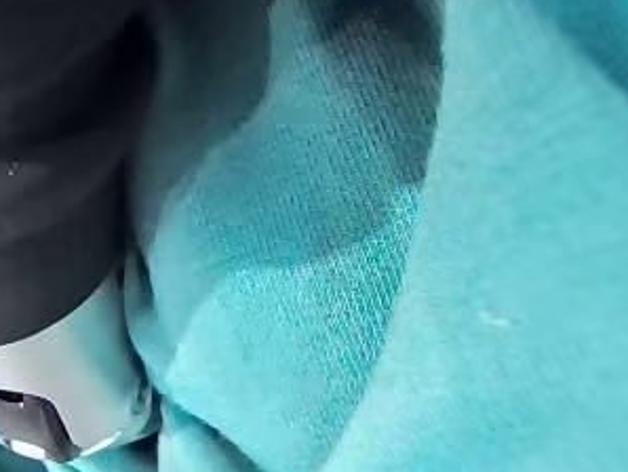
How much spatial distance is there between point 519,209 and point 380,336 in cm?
1.9

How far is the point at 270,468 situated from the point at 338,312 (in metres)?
0.025

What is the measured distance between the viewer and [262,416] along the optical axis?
0.076 meters

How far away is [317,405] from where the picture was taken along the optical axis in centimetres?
7.3

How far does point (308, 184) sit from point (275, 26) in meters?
0.017

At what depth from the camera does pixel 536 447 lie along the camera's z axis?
72 mm

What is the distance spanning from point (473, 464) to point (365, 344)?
0.017 metres

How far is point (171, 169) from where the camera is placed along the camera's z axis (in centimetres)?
6.9

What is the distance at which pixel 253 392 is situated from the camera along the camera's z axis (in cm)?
7.5

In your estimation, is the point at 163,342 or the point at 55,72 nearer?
the point at 55,72

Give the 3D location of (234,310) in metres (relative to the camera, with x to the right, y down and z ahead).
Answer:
(-0.009, 0.008, 0.071)

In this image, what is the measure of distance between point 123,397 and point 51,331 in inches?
0.73

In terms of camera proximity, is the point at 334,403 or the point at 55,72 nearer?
the point at 55,72

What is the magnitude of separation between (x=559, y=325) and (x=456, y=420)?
0.56 inches

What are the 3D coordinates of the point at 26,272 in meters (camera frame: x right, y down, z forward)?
(-0.030, 0.004, 0.065)

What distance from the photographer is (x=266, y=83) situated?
2.54 inches

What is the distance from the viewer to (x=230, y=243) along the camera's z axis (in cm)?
6.9

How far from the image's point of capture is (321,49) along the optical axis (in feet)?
0.209

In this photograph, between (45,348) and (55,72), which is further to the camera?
(45,348)

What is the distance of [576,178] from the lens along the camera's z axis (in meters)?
0.063

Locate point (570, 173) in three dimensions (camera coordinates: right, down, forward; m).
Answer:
(0.024, -0.006, 0.063)
